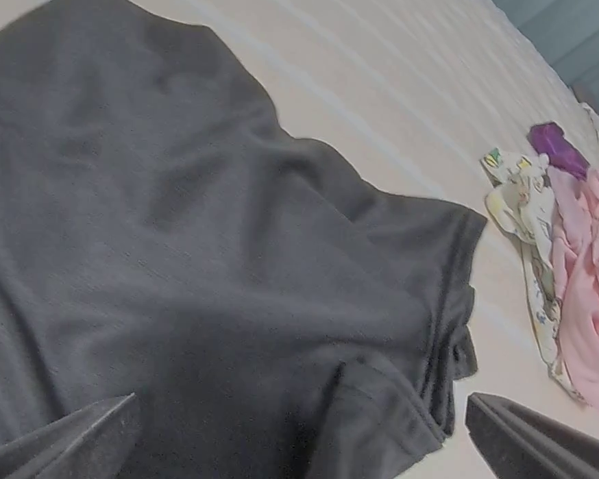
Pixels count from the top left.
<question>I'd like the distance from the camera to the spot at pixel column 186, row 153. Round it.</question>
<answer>about 15 cm</answer>
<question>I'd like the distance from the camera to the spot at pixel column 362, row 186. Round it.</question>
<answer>about 22 cm</answer>
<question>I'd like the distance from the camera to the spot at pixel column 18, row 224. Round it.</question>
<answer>about 11 cm</answer>
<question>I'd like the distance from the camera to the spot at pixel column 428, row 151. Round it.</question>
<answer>about 30 cm</answer>
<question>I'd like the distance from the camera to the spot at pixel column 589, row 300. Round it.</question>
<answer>about 26 cm</answer>
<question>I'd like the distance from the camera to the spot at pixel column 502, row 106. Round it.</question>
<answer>about 47 cm</answer>
